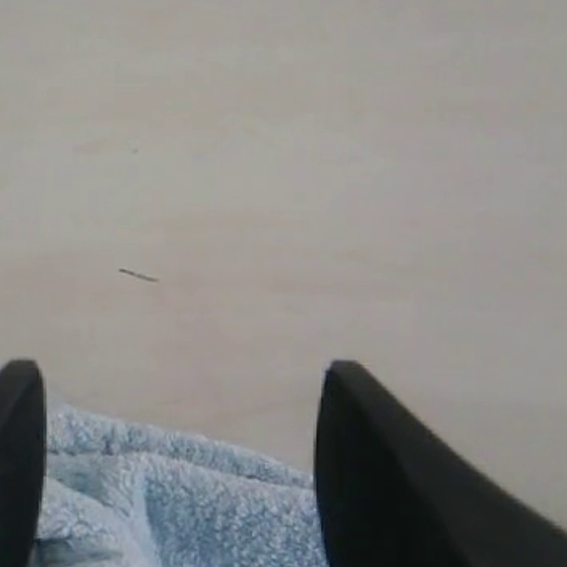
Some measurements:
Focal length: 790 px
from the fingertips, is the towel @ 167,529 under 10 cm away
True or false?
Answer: false
